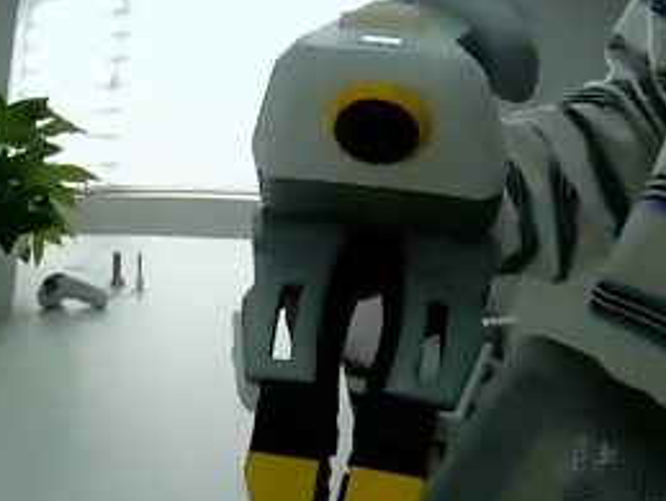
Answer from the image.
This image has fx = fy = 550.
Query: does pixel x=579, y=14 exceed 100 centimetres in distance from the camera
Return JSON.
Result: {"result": true}
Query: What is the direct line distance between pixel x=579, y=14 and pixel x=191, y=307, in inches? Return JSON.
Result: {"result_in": 92.9}
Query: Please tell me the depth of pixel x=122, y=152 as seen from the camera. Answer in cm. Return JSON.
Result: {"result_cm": 237.8}
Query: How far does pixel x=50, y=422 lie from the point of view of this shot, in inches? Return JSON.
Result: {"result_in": 16.5}
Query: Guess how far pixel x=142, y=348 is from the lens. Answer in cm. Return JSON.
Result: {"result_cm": 64.5}
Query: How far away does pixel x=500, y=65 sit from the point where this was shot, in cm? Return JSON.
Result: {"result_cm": 15.5}
